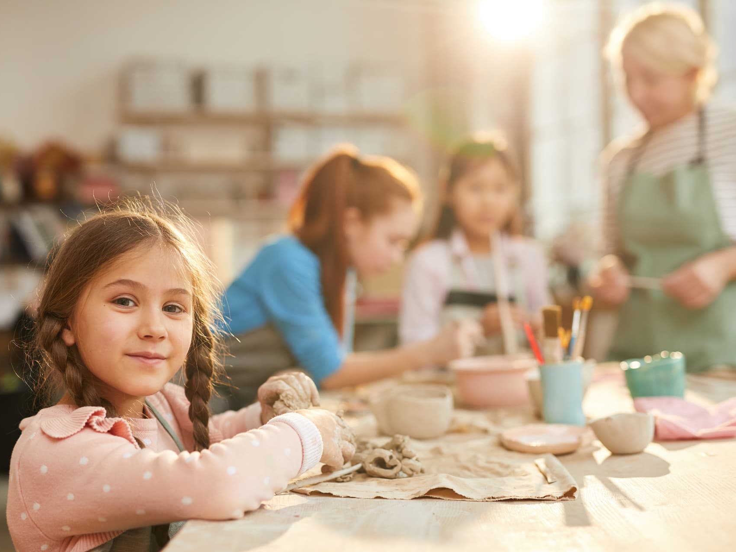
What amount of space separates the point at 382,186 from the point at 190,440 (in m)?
0.93

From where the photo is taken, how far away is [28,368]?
35.5 inches

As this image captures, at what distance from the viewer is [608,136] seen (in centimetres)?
358

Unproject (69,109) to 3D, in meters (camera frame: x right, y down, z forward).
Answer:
(-2.08, -1.16, 4.83)

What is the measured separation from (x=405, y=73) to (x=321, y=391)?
4.13m

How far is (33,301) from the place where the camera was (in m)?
0.91

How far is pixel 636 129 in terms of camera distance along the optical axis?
3316mm

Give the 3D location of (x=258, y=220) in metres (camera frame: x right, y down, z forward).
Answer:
(-0.80, -0.41, 5.10)

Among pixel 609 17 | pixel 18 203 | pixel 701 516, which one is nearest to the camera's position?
pixel 701 516

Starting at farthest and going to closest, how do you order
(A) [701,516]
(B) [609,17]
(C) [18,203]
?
(C) [18,203] > (B) [609,17] > (A) [701,516]

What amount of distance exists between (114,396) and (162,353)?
0.09m

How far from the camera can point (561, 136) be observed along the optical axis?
4.04 metres

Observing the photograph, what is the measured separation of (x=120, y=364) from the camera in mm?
759

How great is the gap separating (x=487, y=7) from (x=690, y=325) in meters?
2.89

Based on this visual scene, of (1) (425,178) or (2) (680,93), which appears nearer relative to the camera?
(2) (680,93)

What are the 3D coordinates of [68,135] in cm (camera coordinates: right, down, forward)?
(-208, -97, 482)

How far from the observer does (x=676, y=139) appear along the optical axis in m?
1.72

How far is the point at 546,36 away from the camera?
4.13m

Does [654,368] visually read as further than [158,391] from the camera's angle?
Yes

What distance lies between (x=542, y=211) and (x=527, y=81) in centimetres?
80

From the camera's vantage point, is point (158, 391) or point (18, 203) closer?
point (158, 391)

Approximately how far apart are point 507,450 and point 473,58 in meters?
3.98

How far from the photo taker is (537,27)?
414 cm
